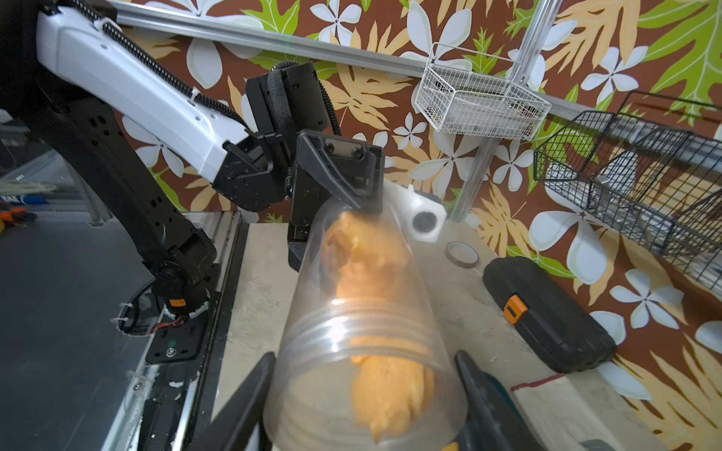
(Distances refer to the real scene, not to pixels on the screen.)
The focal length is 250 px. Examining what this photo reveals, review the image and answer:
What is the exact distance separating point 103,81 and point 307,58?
15.48 inches

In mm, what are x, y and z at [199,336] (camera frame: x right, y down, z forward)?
(-271, 177, 428)

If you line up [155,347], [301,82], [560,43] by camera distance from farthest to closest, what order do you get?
[560,43] > [155,347] > [301,82]

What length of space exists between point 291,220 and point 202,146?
5.40 inches

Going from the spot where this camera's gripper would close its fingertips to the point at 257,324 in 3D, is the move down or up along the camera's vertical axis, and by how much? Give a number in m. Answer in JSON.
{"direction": "down", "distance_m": 0.123}

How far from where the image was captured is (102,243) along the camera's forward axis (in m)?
0.556

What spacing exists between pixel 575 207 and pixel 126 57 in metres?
0.785

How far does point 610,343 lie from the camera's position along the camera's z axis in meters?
0.478

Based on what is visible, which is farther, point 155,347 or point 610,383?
point 610,383

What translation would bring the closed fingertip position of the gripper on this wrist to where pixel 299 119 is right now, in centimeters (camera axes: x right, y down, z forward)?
(-6.0, -14.7, 15.4)

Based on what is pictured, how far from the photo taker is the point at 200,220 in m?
0.668

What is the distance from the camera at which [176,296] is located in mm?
415

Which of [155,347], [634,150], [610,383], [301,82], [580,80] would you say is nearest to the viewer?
[301,82]

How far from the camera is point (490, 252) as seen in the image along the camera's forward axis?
76.8 centimetres

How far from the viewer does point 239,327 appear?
0.463m

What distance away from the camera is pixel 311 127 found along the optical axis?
25.8 cm

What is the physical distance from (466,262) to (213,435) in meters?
0.707

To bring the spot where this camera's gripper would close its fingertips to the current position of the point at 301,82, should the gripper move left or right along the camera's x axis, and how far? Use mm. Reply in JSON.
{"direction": "left", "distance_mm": 56}

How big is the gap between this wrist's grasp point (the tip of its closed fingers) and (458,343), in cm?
48.5

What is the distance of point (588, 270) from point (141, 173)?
2.705ft

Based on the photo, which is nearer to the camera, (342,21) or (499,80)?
(342,21)

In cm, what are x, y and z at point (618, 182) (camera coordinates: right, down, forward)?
(48.8, -7.4, 47.6)

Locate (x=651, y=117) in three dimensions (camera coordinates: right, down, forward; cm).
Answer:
(50.4, -17.2, 43.7)

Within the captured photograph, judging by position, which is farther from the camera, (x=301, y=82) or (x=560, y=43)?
(x=560, y=43)

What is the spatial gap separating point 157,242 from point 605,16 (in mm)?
888

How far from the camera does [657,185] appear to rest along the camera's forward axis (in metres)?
0.430

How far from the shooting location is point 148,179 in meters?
0.350
